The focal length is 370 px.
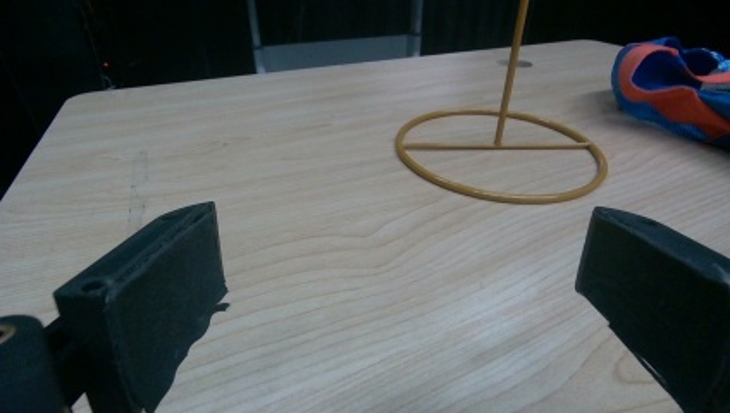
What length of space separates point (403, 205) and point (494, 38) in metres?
2.558

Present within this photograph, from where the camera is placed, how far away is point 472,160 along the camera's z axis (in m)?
0.282

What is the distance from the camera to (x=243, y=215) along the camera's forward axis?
223mm

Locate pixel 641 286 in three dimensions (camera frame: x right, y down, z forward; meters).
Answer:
(0.055, 0.016, 0.073)

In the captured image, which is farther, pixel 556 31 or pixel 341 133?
pixel 556 31

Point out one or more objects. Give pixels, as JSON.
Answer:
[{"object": "flat round ring", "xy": [501, 155]}]

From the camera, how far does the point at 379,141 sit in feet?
1.016

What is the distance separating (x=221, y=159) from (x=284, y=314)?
165 mm

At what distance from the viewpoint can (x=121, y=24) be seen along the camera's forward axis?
5.229 feet

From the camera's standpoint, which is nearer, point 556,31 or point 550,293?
point 550,293

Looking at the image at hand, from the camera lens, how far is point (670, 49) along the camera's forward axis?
1.037 ft

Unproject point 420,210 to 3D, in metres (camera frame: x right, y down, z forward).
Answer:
(0.035, 0.003, 0.228)

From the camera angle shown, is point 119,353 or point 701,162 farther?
point 701,162

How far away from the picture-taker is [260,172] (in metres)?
0.267

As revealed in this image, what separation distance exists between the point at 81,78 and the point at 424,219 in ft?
4.463

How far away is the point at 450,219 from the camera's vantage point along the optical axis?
22.0 centimetres

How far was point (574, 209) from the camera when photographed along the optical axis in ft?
0.751

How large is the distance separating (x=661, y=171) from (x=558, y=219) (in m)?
0.118
